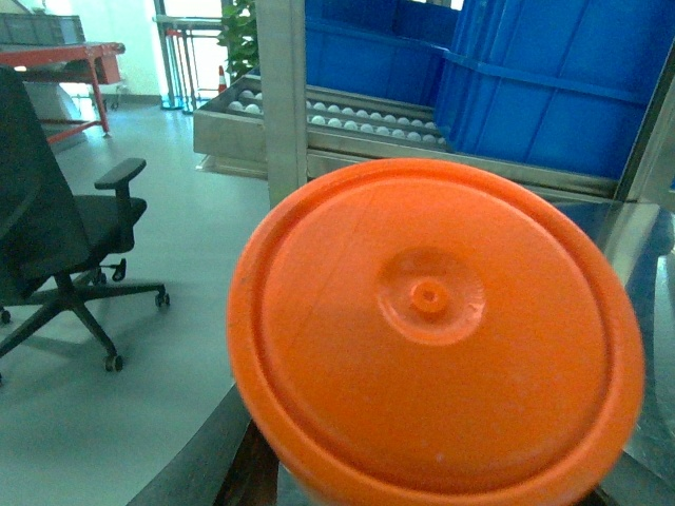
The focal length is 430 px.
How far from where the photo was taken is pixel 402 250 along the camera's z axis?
0.065 m

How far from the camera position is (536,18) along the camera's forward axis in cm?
69.2

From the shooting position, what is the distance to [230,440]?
6.8 centimetres

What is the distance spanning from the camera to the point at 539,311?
0.063m

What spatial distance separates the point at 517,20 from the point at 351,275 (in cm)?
79.9

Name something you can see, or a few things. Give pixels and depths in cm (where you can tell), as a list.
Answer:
- round orange plastic lid-like disc [432, 337]: 6.4 cm
- black office chair [52, 244]

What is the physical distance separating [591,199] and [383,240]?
83.8 centimetres

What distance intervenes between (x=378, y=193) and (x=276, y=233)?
0.017 metres

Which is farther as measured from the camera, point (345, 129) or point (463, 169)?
point (345, 129)

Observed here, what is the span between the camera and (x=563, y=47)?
71.1 cm

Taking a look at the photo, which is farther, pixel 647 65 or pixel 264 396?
pixel 647 65

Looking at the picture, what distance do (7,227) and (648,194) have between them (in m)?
1.521

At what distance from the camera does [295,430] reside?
62 mm

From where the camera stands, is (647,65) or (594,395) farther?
(647,65)

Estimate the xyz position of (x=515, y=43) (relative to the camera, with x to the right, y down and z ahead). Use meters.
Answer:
(0.286, -0.371, 0.713)

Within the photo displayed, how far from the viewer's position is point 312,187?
0.067 m

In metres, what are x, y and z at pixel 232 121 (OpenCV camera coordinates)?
(-0.191, -0.239, 0.715)

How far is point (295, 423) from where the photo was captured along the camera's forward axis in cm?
6.2
